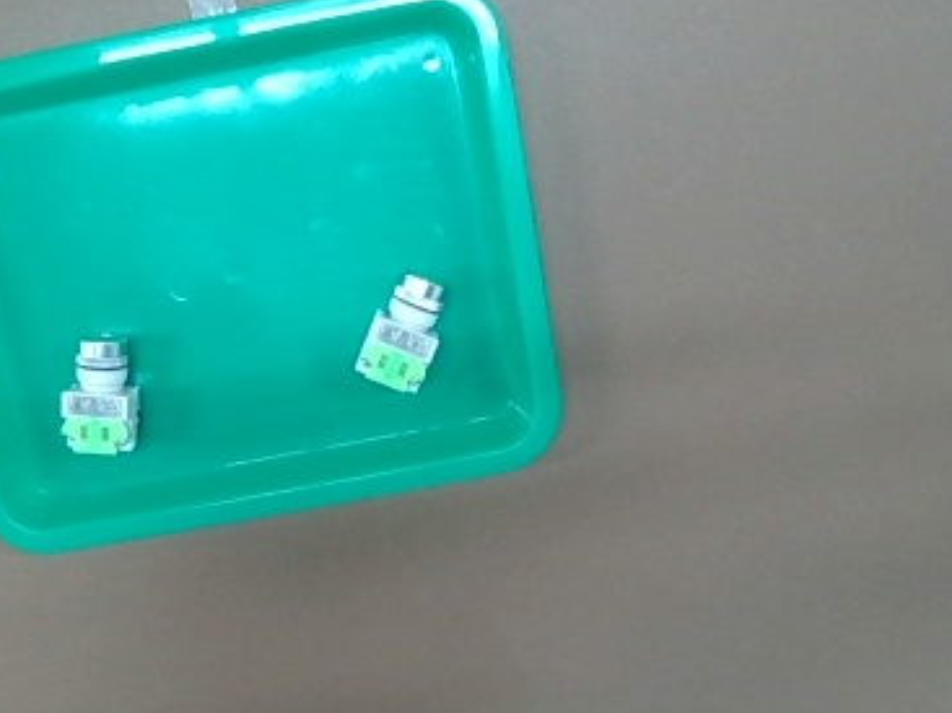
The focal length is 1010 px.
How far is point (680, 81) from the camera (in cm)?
54.0
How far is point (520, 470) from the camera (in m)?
0.590
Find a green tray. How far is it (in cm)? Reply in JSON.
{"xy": [211, 193], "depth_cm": 55.1}
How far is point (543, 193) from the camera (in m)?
0.554
